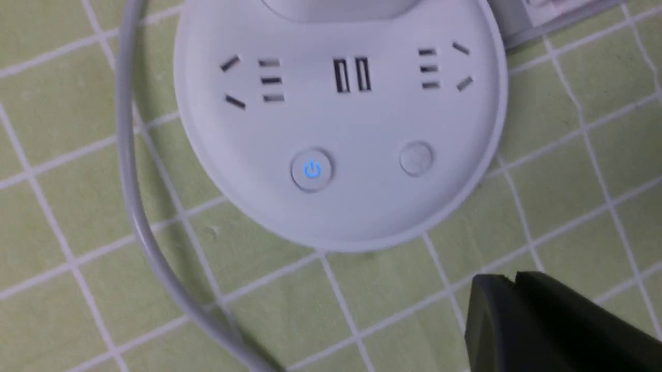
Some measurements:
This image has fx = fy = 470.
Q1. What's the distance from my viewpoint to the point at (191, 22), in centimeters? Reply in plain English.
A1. The z-distance from the camera to the point at (191, 22) is 18.8 cm.

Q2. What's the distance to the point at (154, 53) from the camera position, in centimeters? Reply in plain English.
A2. The point at (154, 53) sits 21.2 cm from the camera.

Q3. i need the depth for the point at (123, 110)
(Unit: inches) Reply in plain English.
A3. Relative to the camera, the point at (123, 110) sits at a depth of 8.1 in.

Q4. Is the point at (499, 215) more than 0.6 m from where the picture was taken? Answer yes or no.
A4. No.

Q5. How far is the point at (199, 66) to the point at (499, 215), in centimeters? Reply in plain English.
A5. From the point at (199, 66) to the point at (499, 215) it is 16.1 cm.

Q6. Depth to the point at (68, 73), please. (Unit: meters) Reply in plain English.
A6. In this image, the depth of the point at (68, 73) is roughly 0.204 m.

